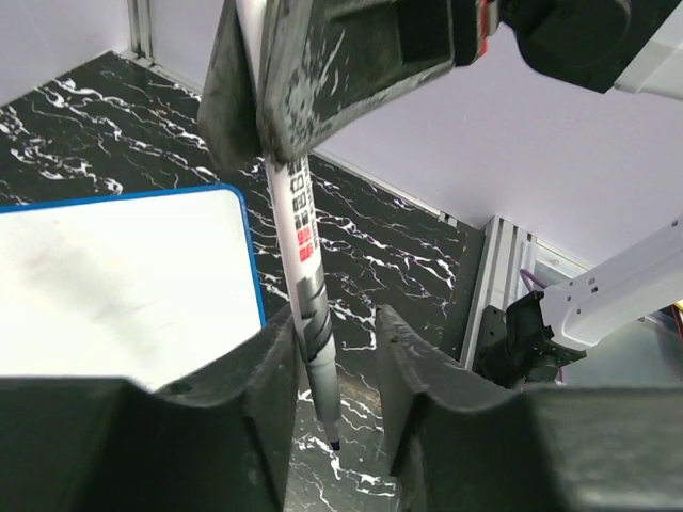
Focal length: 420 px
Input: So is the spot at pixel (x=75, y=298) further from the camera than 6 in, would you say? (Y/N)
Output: Y.
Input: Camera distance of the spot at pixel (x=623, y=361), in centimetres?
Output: 66
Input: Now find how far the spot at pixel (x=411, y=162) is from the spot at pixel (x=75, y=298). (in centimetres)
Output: 57
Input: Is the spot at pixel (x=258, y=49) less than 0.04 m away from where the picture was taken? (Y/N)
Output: N.
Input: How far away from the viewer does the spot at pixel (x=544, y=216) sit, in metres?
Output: 0.75
